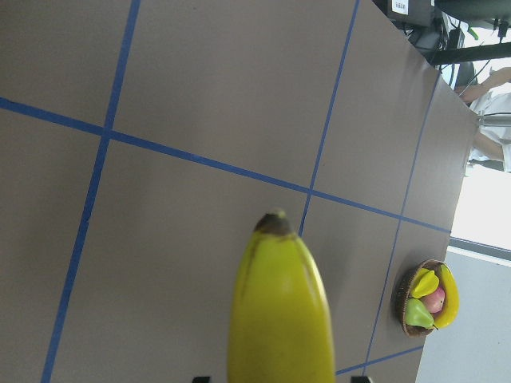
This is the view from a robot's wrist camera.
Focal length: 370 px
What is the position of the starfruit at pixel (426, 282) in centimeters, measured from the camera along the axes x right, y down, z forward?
(47.2, 24.8, 102.1)
